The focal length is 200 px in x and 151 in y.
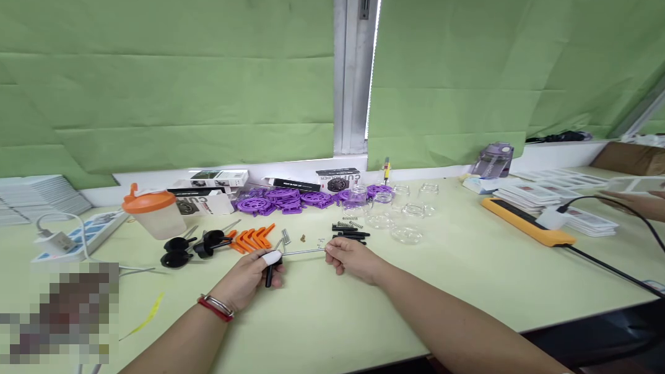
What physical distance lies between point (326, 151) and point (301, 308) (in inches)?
20.02

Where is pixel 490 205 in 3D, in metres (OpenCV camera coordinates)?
(0.460, 0.069, 0.596)

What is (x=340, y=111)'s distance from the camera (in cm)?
68.0

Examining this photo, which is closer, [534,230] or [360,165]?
[534,230]

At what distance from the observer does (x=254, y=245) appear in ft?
1.440

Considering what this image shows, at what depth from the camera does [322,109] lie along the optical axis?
1.748ft

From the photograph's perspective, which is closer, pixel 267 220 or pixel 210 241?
pixel 210 241

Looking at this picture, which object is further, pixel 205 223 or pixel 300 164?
pixel 300 164

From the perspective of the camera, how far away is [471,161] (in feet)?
2.792

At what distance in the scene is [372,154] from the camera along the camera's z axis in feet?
2.390

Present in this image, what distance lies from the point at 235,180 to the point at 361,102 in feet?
1.765

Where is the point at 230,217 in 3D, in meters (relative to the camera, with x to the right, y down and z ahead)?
(-0.297, 0.116, 0.569)

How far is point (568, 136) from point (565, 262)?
3.306 feet

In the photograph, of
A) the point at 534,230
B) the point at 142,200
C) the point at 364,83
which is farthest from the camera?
the point at 364,83

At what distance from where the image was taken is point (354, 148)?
0.771 m

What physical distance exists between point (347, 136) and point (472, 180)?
512 mm

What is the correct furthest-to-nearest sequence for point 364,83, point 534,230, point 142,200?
point 364,83
point 534,230
point 142,200

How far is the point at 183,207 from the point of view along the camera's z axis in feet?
1.780

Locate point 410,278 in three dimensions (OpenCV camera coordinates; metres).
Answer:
(0.118, 0.185, 0.308)

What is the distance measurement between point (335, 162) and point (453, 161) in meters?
0.503

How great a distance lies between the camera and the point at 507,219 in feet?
1.743

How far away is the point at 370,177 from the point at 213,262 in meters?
0.598

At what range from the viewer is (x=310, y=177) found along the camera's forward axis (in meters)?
0.679
